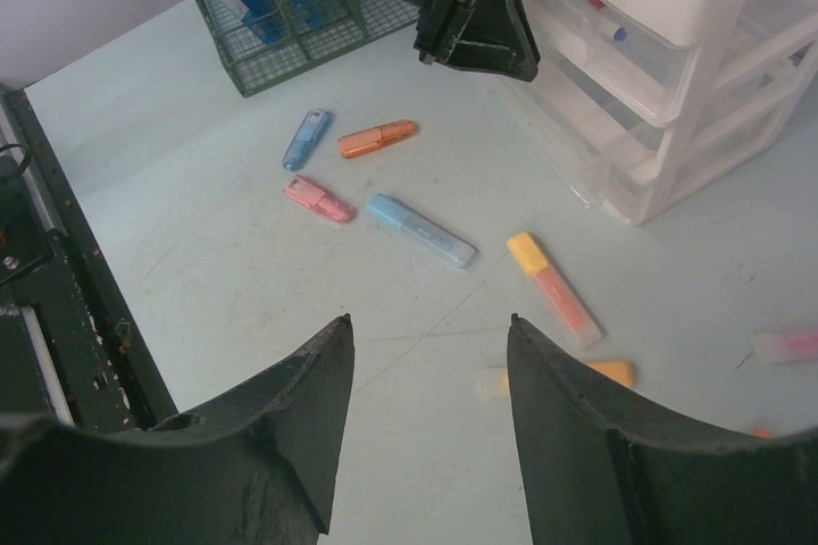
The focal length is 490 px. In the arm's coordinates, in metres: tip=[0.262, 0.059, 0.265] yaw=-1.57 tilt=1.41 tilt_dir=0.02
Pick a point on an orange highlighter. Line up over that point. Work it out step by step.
Orange highlighter: pixel (539, 269)
Where the gripper would land: (476, 459)
Gap right in the image ≈ 0.061 m
Gap up in the image ≈ 0.150 m
Image right, in the arm's axes = (cos(yaw), sin(yaw)) = (cos(-1.57), sin(-1.57)) = (0.001, -1.000)
Image up, in the arm's axes = (-sin(yaw), cos(yaw)) = (1.000, 0.001)
Move = gap right · image right + gap up · image up = 0.061 · (0.001, -1.000) + 0.150 · (1.000, 0.001) = (0.150, -0.061) m
Goal = tip + move = (0.262, 0.059) + (0.150, -0.061) = (0.412, -0.002) m
Length of the move = √(0.150² + (-0.061)²) = 0.162 m
Lined up before moving (within 0.02 m)? 0.162 ≥ 0.02, so no
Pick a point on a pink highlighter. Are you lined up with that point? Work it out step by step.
Pink highlighter: pixel (305, 192)
Where the gripper would land: (476, 459)
Gap right in the image ≈ -0.164 m
Gap up in the image ≈ 0.261 m
Image right, in the arm's axes = (cos(yaw), sin(yaw)) = (cos(-1.57), sin(-1.57)) = (0.001, -1.000)
Image up, in the arm's axes = (-sin(yaw), cos(yaw)) = (1.000, 0.001)
Move = gap right · image right + gap up · image up = -0.164 · (0.001, -1.000) + 0.261 · (1.000, 0.001) = (0.261, 0.164) m
Goal = tip + move = (0.262, 0.059) + (0.261, 0.164) = (0.523, 0.223) m
Length of the move = √(0.261² + 0.164²) = 0.308 m
Lined up (within 0.02 m)? 0.308 ≥ 0.02, so no
